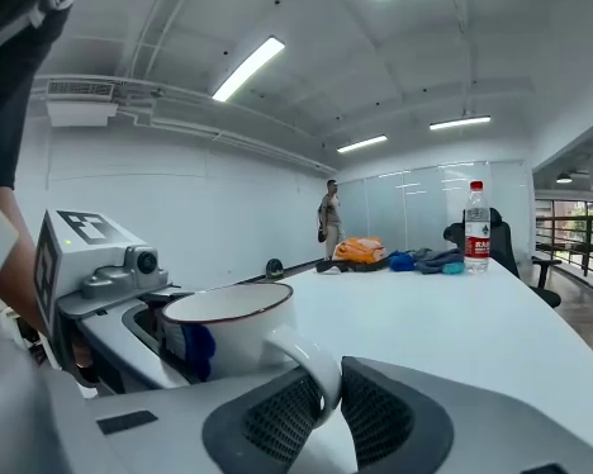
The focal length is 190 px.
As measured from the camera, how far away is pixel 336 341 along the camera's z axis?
0.211 metres

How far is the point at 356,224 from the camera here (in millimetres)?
5277

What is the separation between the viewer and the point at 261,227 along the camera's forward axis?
4.276 m

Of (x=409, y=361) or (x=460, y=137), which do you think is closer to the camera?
(x=409, y=361)

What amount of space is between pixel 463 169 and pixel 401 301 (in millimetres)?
5042

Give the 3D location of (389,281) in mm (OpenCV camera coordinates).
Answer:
(214, 102, 400)

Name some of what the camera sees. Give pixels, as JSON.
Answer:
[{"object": "water bottle", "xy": [475, 219]}]

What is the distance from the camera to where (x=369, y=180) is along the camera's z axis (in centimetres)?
500.1

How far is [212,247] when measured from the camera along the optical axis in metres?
3.512

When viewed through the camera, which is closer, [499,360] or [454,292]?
[499,360]

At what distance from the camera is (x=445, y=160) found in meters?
3.633

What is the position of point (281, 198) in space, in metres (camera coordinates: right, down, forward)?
(-0.361, -0.936, 4.706)

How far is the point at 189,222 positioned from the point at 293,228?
2.418 metres

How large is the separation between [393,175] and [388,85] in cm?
218.7

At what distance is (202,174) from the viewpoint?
3.436 m

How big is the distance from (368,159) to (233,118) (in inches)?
139.49

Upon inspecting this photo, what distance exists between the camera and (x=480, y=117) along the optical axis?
2.258 m

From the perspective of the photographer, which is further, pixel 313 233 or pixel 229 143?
pixel 313 233
